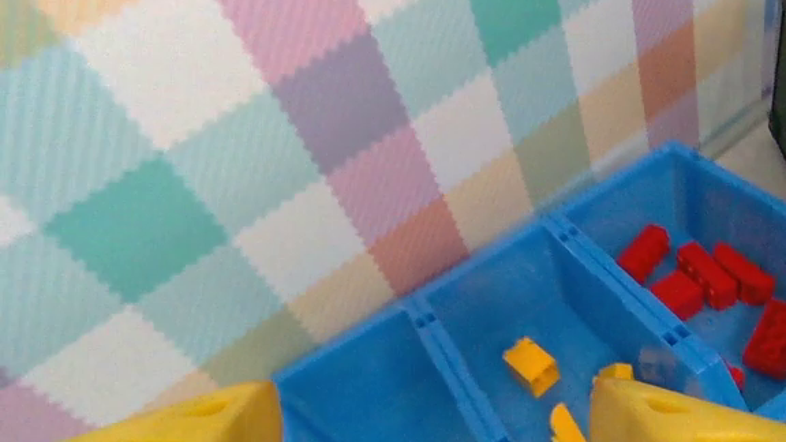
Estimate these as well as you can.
1. Please say whether the yellow-orange lego near x=535, y=367 is narrow enough for gripper fingers that open to 0.02 metres.
a) Yes
b) No
b) No
2. Given the location of the red block near x=774, y=341, what camera-frame translation (left/right, up/down, forward/back) would bring the yellow-orange lego near x=535, y=367 to it?
a) 0.195 metres to the left; 0.034 metres up; 0.043 metres back
b) 0.195 metres to the right; 0.034 metres up; 0.043 metres back
c) 0.195 metres to the right; 0.034 metres down; 0.043 metres back
d) 0.195 metres to the left; 0.034 metres down; 0.043 metres back
b) 0.195 metres to the right; 0.034 metres up; 0.043 metres back
3. Which side of the image would the yellow-orange lego near x=535, y=367 move toward on its way to the blue three-compartment plastic tray near x=416, y=389, the left or the right?
a) right
b) left
b) left
